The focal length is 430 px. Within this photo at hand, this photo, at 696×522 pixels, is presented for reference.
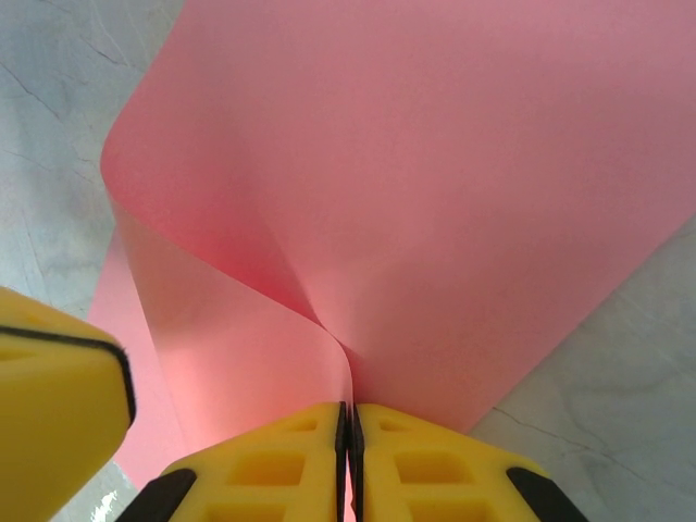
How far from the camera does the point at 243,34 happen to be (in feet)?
0.279

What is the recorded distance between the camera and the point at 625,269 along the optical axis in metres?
0.064

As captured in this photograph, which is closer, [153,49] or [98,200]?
[153,49]

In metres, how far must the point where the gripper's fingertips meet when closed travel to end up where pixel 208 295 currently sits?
0.046

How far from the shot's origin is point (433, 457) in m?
0.068

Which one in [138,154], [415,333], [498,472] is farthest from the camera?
[138,154]

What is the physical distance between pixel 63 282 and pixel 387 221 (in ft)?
0.366

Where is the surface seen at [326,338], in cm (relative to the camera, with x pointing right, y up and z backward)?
(-0.3, -1.6, -9.1)

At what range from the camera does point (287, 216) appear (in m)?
0.089

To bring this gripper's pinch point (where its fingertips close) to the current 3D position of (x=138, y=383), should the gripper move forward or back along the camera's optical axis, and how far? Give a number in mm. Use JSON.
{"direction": "forward", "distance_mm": 34}

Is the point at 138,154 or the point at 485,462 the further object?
the point at 138,154

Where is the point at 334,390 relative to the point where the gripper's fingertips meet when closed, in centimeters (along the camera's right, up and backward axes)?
(-0.3, 0.7, 0.0)

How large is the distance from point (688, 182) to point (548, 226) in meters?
0.018

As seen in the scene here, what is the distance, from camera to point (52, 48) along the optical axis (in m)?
0.112

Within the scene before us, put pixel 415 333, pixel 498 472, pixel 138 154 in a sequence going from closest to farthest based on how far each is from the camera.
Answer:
pixel 498 472, pixel 415 333, pixel 138 154

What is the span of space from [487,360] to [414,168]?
37 millimetres

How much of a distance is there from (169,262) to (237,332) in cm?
2.6

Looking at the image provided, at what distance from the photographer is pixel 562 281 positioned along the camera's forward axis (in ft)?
0.223

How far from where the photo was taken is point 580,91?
62 mm

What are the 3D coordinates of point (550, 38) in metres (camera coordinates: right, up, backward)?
(0.030, 0.033, -0.062)

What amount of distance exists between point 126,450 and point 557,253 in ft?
0.464

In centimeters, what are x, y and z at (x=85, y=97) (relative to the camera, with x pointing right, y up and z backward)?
(-6.7, 4.3, -11.0)

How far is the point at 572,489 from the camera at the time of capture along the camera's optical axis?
75 millimetres

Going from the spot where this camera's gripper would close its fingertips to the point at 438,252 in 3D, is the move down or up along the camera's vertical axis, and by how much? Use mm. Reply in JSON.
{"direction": "up", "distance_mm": 37}

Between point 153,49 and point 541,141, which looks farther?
point 153,49

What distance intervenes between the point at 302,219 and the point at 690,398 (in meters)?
0.071

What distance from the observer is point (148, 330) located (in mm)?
119
